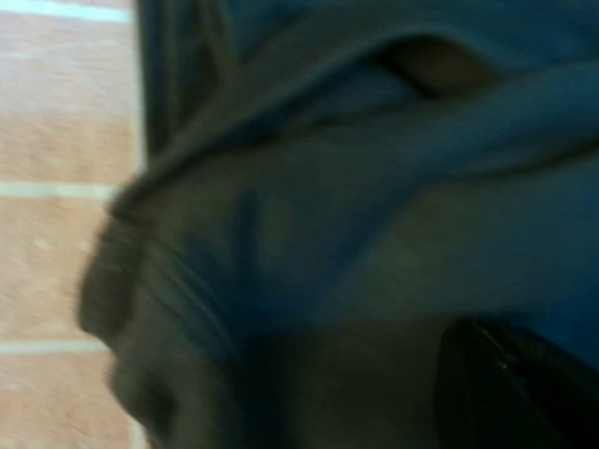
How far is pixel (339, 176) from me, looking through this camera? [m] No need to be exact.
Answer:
0.12
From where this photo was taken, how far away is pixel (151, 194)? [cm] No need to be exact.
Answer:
12
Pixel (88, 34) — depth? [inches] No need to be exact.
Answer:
5
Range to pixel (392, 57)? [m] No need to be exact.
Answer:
0.13
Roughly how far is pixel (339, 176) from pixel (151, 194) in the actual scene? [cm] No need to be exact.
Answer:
4
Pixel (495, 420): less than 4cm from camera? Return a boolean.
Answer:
False
